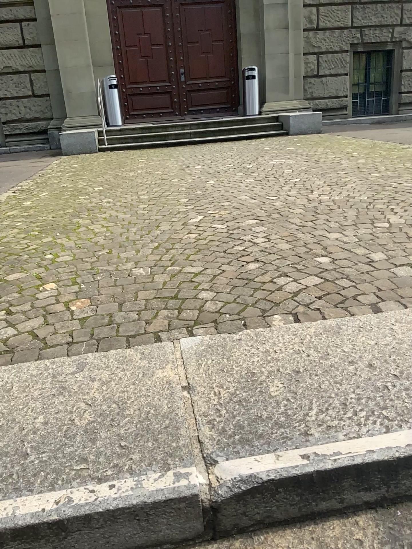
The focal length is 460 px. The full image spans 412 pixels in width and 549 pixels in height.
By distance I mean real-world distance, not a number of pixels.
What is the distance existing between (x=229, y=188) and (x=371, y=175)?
4.19ft

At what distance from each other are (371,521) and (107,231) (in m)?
2.46

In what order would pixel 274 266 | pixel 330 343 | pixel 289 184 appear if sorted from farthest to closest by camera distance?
pixel 289 184, pixel 274 266, pixel 330 343

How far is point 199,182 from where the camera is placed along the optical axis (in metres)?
4.53

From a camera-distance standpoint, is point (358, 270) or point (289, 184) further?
point (289, 184)

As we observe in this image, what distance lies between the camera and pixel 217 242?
2.69m

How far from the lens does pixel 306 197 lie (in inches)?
139

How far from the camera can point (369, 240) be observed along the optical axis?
2.50 m

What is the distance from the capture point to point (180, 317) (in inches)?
72.0

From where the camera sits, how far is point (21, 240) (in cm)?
302

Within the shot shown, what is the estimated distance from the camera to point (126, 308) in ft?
6.40

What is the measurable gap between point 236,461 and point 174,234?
196 cm

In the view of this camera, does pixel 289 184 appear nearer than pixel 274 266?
No

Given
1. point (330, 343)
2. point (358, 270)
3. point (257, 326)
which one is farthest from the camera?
point (358, 270)

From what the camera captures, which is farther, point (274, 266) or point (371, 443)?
point (274, 266)

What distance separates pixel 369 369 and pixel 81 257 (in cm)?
179

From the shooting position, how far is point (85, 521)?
39.8 inches

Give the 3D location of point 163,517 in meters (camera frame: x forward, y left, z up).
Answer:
(1.03, 0.10, -0.56)

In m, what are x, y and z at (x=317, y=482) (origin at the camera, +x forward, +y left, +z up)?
(1.08, -0.27, -0.51)

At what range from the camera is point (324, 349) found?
1489 millimetres

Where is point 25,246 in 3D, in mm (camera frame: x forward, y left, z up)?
(2885, 1134, 138)

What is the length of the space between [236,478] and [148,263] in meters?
1.54

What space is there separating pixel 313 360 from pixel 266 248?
1.16 m
